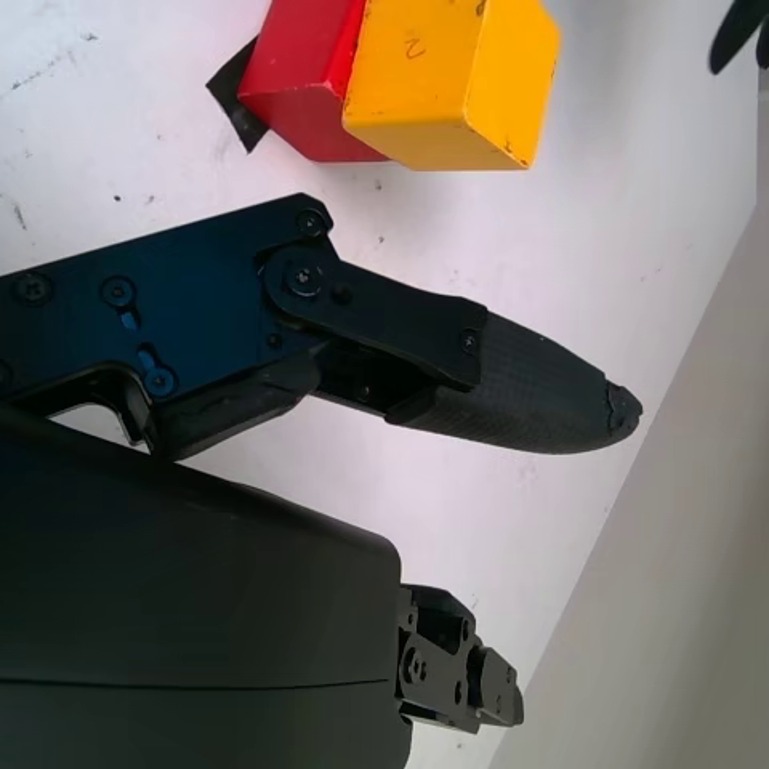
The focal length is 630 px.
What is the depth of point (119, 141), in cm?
20.4
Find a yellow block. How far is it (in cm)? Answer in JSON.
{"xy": [452, 76], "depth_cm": 18.0}
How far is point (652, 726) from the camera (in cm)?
77.5
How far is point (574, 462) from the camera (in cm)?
58.0
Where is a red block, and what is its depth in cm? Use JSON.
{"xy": [298, 68], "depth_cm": 21.0}
